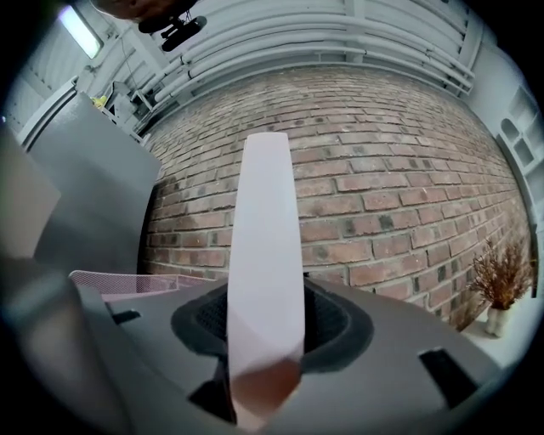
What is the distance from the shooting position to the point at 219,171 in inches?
17.11

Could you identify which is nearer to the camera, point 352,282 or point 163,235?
point 352,282

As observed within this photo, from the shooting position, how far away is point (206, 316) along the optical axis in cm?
5.5

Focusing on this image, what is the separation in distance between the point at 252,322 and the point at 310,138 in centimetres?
47.9

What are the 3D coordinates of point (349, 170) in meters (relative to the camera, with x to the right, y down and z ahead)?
(0.224, -0.127, 0.320)

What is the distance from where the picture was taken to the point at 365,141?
336 millimetres

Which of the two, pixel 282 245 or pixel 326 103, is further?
pixel 326 103

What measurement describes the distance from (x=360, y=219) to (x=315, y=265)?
0.514ft

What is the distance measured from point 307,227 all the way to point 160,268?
1.768ft

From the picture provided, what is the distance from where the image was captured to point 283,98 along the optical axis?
51.2cm

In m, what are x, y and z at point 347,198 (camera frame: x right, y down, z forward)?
(0.196, -0.042, 0.299)

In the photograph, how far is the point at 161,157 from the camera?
635 mm

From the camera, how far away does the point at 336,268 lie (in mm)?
258

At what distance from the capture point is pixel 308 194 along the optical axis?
1.073 ft

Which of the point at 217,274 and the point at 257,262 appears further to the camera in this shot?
the point at 217,274

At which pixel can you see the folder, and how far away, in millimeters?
[268,255], 77 millimeters

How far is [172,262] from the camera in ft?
1.199

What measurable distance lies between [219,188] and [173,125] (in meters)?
1.005
